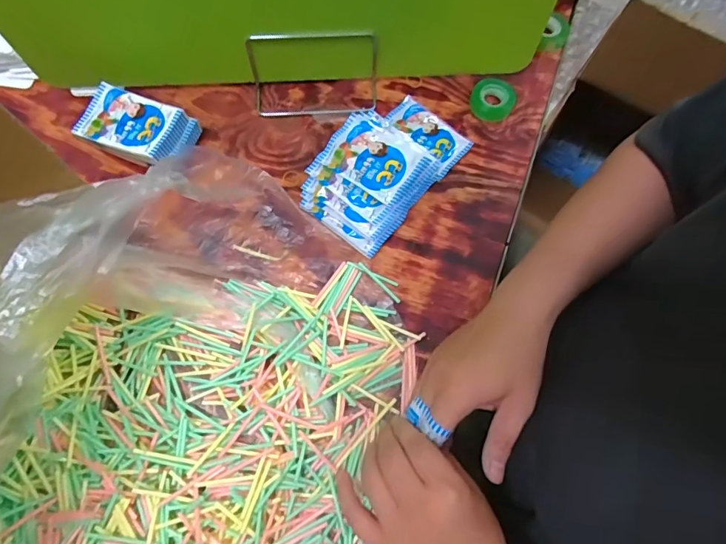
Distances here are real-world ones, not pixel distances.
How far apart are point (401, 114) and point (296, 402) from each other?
358 mm

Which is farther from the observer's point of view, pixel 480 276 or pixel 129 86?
pixel 129 86

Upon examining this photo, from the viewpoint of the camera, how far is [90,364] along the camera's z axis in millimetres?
471

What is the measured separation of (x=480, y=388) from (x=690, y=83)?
533 mm

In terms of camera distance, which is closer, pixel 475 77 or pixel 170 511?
pixel 170 511

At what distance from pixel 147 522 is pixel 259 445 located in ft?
0.363

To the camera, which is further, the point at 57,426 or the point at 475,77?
the point at 475,77

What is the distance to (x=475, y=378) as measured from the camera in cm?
35.5

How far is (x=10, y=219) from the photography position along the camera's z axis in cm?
34.7

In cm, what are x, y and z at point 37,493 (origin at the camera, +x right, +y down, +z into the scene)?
(-28.2, 19.2, 41.5)

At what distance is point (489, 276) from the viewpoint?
0.520 meters

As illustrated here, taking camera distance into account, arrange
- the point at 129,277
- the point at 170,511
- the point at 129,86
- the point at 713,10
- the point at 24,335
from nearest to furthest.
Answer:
the point at 24,335
the point at 170,511
the point at 129,277
the point at 129,86
the point at 713,10

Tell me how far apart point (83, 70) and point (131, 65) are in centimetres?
5.6

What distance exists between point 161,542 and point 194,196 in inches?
11.87

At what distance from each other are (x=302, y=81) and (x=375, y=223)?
0.738ft

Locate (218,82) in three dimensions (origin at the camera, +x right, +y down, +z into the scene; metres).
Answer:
(-0.180, -0.237, 0.592)

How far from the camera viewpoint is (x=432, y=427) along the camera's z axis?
359 millimetres

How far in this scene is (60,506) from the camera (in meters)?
0.411

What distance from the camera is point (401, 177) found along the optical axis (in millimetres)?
502

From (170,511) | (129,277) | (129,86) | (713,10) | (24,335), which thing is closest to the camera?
(24,335)

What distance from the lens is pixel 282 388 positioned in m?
0.462

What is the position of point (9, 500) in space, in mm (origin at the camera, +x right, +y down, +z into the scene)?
(-301, 194, 408)

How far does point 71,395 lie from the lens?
45.9 cm
